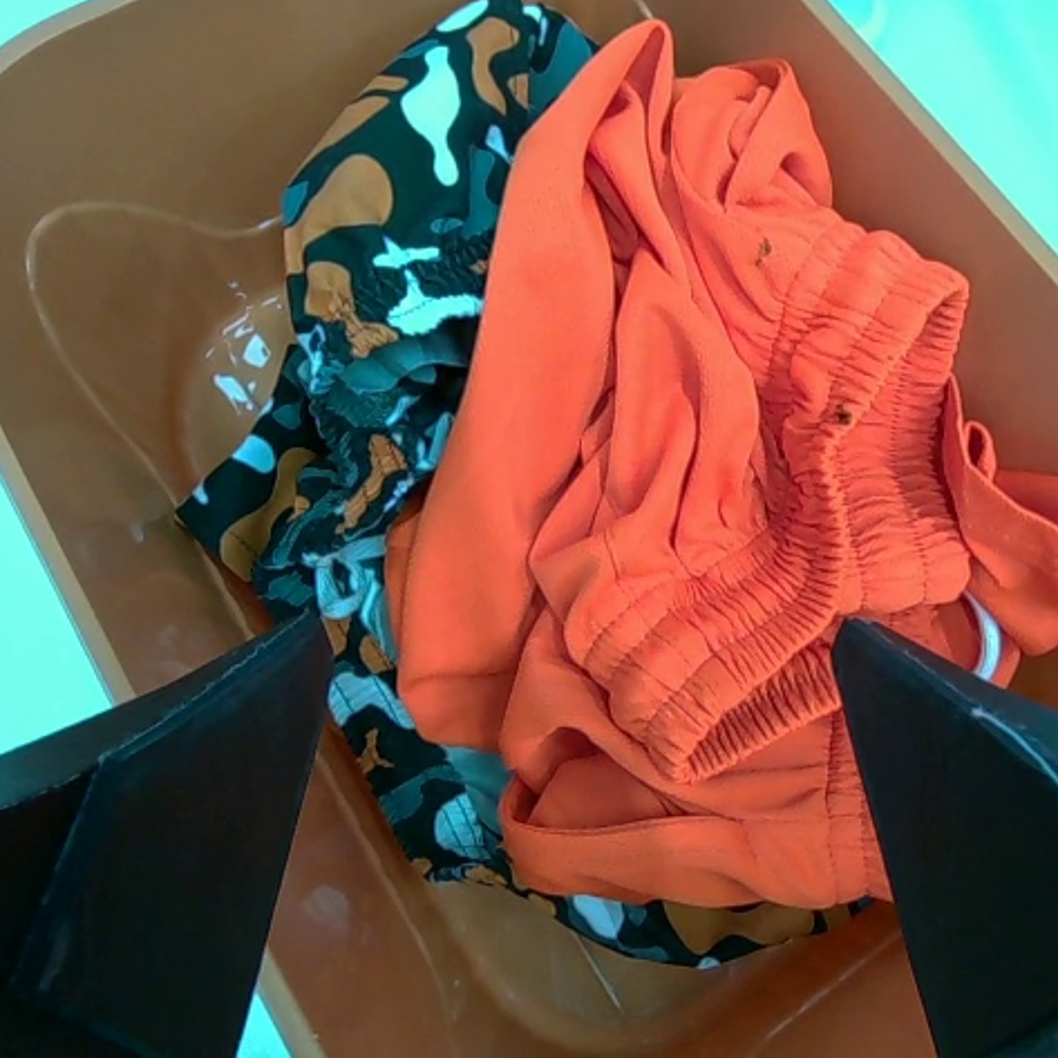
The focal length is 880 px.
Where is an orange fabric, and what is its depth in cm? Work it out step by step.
Pixel: (716, 455)
Opposite edges: (506, 757), (919, 256)
Apparent size = √((919 − 506)² + (757 − 256)²) = 649 px
Physical size ≈ 19.9 cm
Distance from the camera = focal length × physical size / apparent size = 880 × 19.9 / 649 = 27.0 cm
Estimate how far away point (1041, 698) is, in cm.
31.6
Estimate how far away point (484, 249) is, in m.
0.26
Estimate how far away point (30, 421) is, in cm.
24.3
